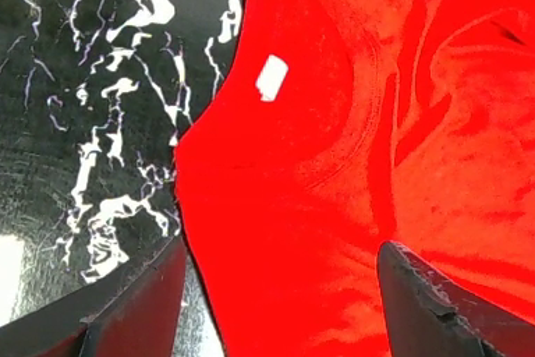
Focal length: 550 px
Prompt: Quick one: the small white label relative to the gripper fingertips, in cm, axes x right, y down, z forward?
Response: (-1.2, -8.7, 22.5)

